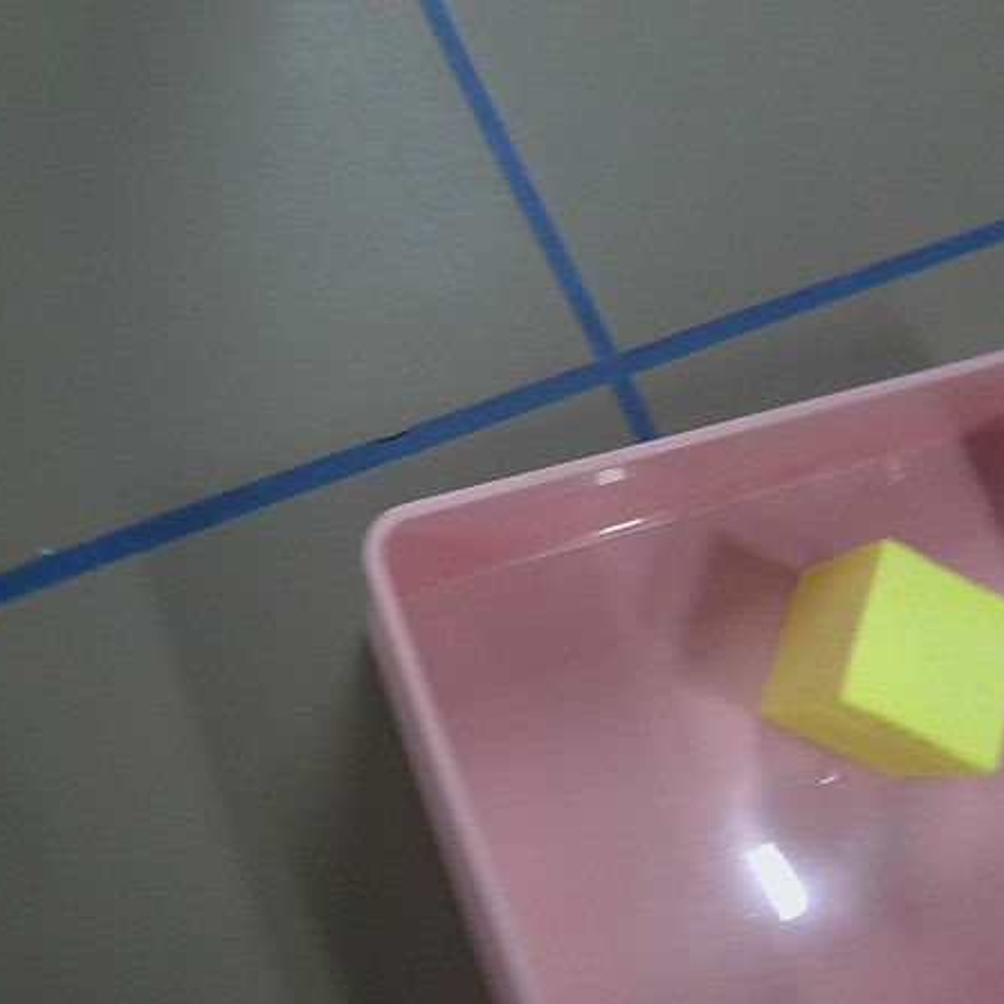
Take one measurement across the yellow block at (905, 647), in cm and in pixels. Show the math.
Actual size ≈ 8.1 cm
Edge pixels: (870, 764), (931, 562)
Apparent size = √((931 − 870)² + (764 − 562)²) = 211 px
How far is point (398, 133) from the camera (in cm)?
42.1
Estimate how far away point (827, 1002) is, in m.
0.386
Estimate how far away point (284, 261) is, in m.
0.397
